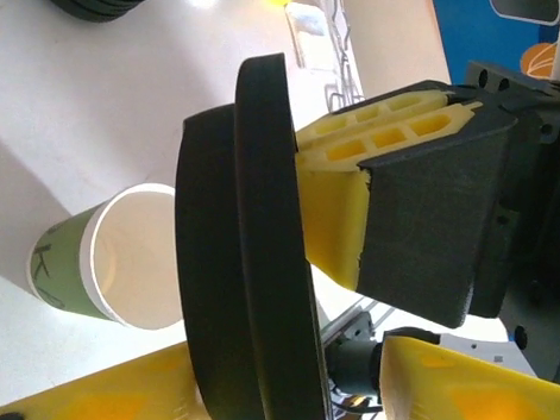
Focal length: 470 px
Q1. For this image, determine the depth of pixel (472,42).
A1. 700 mm

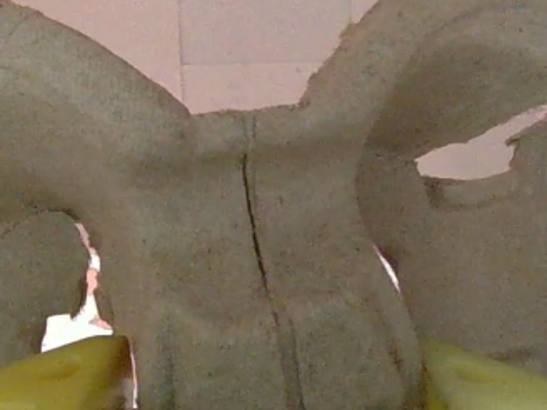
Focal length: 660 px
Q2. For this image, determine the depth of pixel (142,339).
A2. 74 mm

